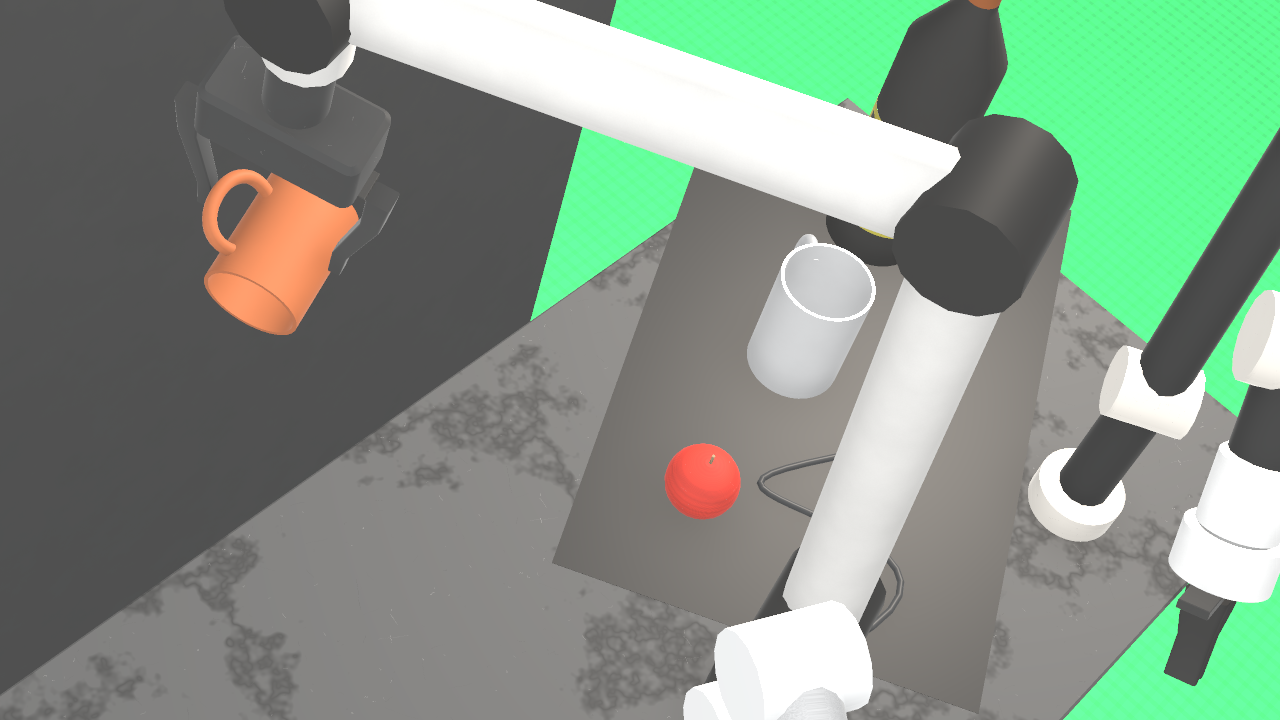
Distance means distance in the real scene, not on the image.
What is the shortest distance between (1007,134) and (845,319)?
1.836 ft

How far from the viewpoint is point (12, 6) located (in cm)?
134.0

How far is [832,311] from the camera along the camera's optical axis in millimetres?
1658

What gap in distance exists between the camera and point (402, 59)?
3.477ft

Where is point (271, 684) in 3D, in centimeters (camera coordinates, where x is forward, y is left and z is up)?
(140.1, 26.6, -23.4)

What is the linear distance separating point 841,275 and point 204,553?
1.855 ft

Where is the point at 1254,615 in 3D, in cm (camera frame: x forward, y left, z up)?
(277.4, -87.7, -36.4)

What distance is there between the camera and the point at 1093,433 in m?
1.552

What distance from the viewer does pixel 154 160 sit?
1.602 m

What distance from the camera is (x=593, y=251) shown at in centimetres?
291.1

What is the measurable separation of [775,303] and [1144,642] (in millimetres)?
1341

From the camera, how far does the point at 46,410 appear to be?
1.746m

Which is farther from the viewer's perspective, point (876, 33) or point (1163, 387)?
point (876, 33)

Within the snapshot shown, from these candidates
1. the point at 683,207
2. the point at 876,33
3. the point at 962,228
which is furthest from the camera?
the point at 876,33

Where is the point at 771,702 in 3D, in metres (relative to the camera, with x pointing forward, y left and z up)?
(1.133, -0.077, -0.200)

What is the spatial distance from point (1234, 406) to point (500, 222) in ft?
4.406

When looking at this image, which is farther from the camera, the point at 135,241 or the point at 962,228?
the point at 135,241

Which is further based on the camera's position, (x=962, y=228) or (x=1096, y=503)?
(x=1096, y=503)

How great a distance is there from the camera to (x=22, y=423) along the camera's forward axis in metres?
1.730

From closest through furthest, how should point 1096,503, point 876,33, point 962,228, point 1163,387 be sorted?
point 962,228 < point 1163,387 < point 1096,503 < point 876,33

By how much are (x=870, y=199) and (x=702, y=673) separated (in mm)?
575

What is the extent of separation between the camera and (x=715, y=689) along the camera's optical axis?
4.001ft

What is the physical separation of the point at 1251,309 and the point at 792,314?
467 millimetres
